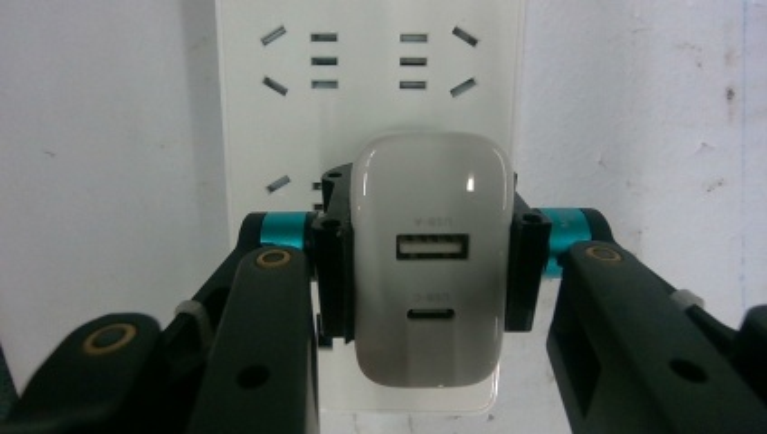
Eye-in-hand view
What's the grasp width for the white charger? approx. 2.7 cm
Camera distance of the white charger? approx. 6.8 cm
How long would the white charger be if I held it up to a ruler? approx. 4.7 cm
